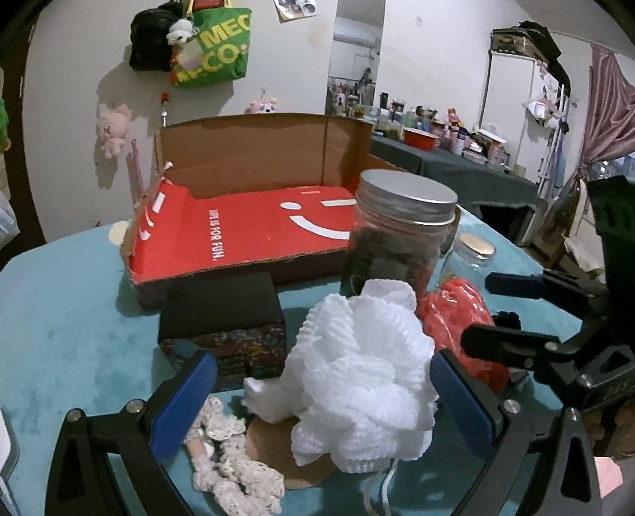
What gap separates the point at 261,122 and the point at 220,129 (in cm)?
6.7

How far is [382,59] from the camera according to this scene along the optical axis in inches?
44.35

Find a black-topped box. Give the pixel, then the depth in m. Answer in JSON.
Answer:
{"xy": [221, 306], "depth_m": 0.127}

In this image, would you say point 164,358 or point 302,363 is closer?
point 302,363

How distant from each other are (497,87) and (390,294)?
2.215m

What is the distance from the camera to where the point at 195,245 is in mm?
280

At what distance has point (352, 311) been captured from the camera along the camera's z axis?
110 millimetres

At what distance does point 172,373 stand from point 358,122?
463 millimetres

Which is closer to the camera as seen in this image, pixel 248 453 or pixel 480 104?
pixel 248 453

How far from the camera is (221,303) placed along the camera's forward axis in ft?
0.423

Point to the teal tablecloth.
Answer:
(70, 344)

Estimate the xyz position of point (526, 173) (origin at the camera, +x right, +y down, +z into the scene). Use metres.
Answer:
(1.555, -0.677, 1.400)

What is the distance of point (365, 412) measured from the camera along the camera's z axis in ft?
0.278

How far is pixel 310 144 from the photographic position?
0.425 metres

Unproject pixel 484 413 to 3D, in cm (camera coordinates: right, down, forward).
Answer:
(5.1, 4.7, 5.6)

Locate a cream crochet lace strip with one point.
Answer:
[234,470]

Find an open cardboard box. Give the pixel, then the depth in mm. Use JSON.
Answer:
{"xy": [255, 222], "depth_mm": 338}

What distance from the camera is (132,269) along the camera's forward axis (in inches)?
6.83

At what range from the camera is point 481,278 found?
19.6 centimetres

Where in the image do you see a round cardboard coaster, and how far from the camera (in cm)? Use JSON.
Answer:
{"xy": [272, 449], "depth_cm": 11.2}

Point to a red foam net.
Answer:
(457, 318)

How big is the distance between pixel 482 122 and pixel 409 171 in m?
1.403

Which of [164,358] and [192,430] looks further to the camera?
[164,358]
